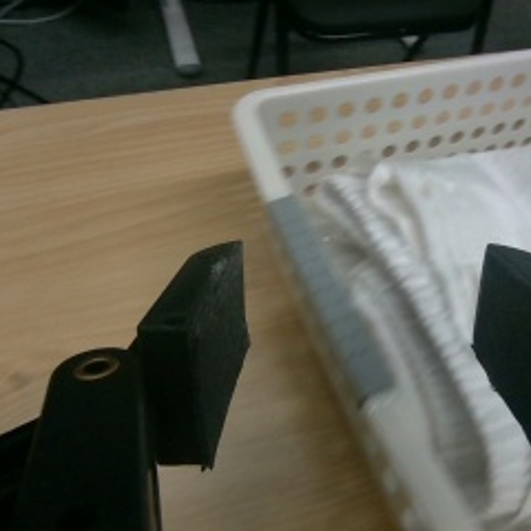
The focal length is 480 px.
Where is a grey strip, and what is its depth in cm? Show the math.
Pixel: (361, 359)
Endpoints: (312, 304), (344, 288)
Span in pixels = sqrt((344 - 312)^2 + (304 - 288)^2) = 36 px
True span: about 1.1 cm
Depth = focal length * true span / span in pixels = 480 * 1.1 / 36 = 14.7 cm
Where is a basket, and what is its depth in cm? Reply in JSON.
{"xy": [516, 98], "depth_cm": 27.2}
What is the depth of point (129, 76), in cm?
138.2
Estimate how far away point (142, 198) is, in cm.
27.8
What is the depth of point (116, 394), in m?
0.062
